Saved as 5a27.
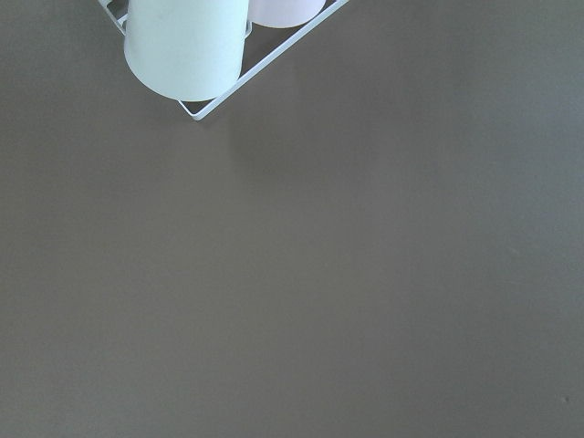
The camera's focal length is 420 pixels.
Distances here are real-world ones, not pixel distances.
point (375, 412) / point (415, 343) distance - 6.8 cm.
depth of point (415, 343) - 36.6 cm.
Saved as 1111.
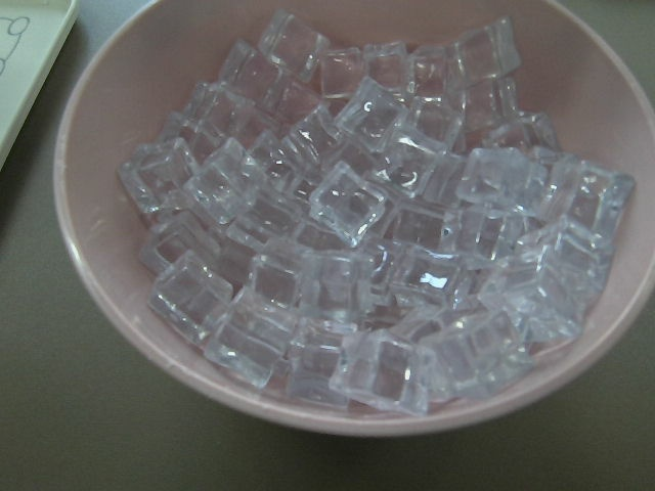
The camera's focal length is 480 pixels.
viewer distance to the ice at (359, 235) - 19.2 cm.
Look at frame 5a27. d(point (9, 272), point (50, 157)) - 10.4 cm.
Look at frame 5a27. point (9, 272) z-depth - 36.0 cm.
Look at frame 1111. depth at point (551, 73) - 19.8 cm.
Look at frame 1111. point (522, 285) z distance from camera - 15.1 cm.
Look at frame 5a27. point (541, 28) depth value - 37.4 cm.
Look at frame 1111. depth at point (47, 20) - 31.7 cm.
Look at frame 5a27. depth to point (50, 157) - 36.3 cm.
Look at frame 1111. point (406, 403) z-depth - 14.1 cm.
